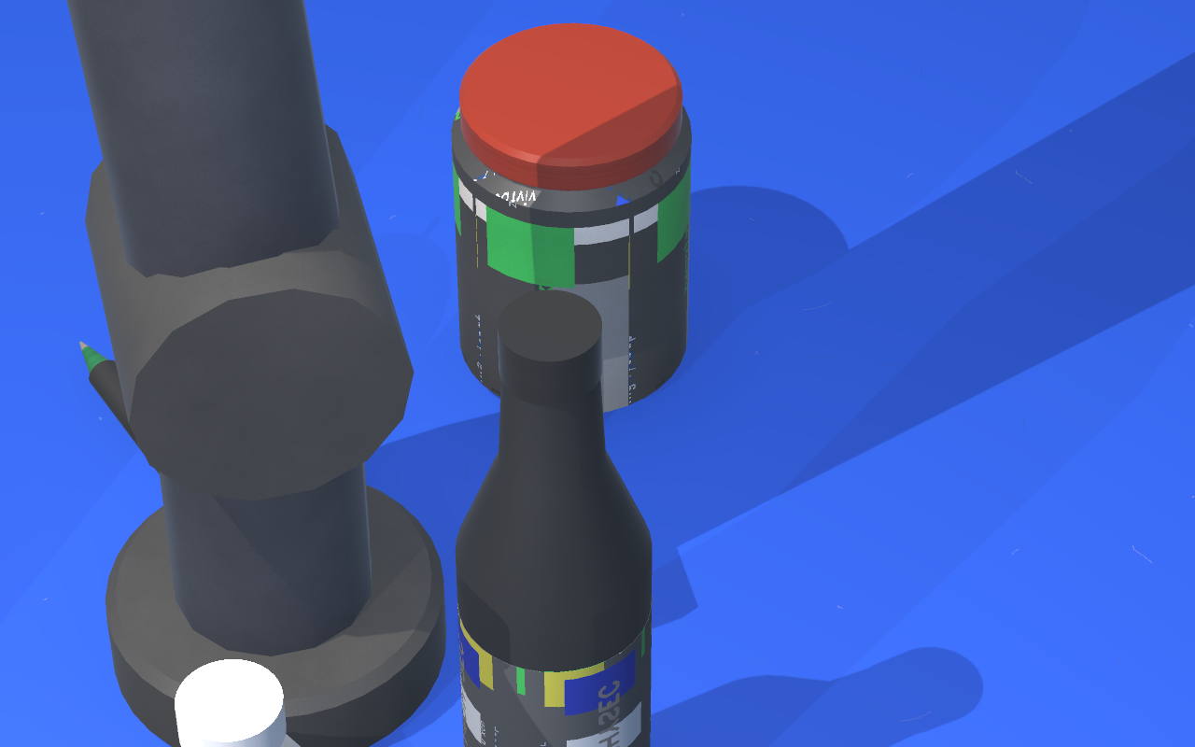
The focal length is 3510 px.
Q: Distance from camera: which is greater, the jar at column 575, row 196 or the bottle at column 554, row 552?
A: The jar.
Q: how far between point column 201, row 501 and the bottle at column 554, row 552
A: Roughly 148 mm.
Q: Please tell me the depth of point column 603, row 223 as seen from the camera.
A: Looks like 1234 mm.
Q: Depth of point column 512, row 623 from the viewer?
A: Roughly 1052 mm.
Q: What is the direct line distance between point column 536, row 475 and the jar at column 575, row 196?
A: Looks like 222 mm.
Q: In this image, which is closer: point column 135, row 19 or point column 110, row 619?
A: Point column 135, row 19, it seems.
